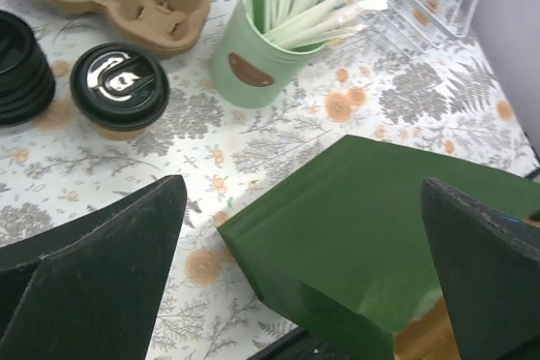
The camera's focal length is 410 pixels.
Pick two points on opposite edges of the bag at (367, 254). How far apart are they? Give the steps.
Actual size ≈ 20.7 cm
Edges: (324, 337), (421, 151)
Size in pixels = √((421 - 324)² + (337 - 151)²) = 210 px
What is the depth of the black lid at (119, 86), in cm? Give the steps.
Actual size ≈ 8.4 cm
Edges: (119, 43), (119, 130)
Size in pixels = 130 - 43 = 87 px
Distance = focal length · actual size / size in pixels = 410 · 8.4 / 87 = 39.6 cm
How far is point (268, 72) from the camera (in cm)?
44.6
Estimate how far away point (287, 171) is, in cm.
53.9
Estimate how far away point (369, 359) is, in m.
0.289
